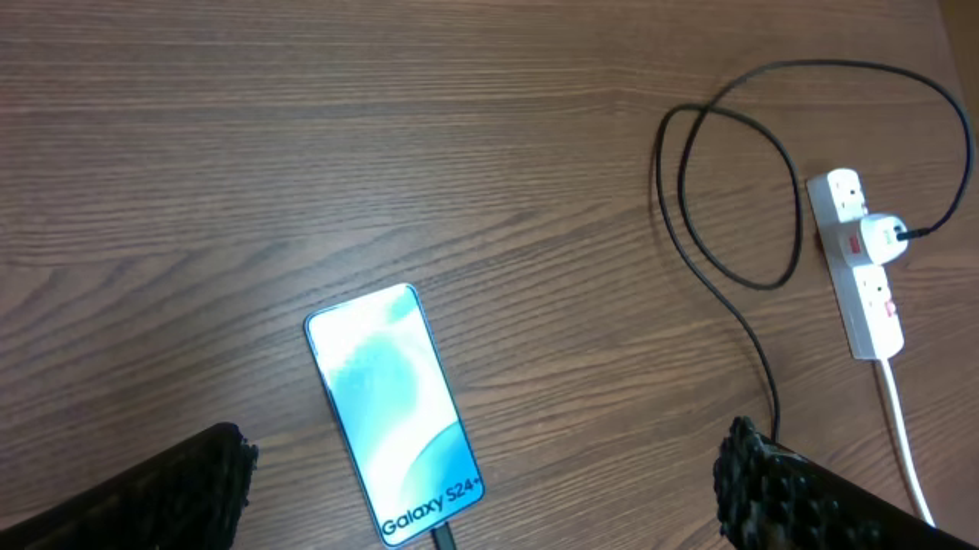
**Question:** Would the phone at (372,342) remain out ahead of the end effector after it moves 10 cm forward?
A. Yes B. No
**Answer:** A.

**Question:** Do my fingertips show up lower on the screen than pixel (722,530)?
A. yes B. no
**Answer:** B.

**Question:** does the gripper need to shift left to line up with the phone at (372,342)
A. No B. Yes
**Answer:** B.

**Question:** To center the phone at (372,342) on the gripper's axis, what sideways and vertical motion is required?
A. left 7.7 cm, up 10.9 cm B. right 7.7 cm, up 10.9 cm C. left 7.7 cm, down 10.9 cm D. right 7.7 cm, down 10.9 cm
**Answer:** C.

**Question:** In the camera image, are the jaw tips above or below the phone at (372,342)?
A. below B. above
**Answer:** A.

